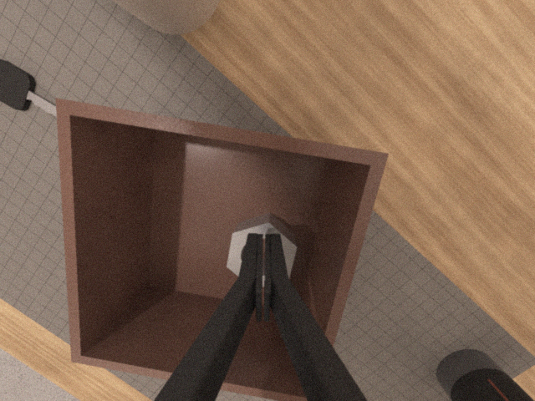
| fingers to the key at pixel 20,89 forward along the tool axis (centimeters) | 7.2 |
| measured fingertip distance to the nut at pixel 260,226 (centimeters) | 1.7 |
| approach-axis distance from the gripper tips to the bin at pixel 181,226 (centimeters) | 3.6 |
| gripper advance to level with the surface at 26,23 (centimeters) | 8.8 |
| the surface at 364,83 left-right offset relative to the gripper (centimeters; positive means right) | +5.8 |
| forward distance from the fingertips along the approach axis to the surface at 51,145 (centimeters) | 6.3 |
| sideways offset of the key at pixel 20,89 from fingertips (centimeters; use signs: + is right) | -15.1 |
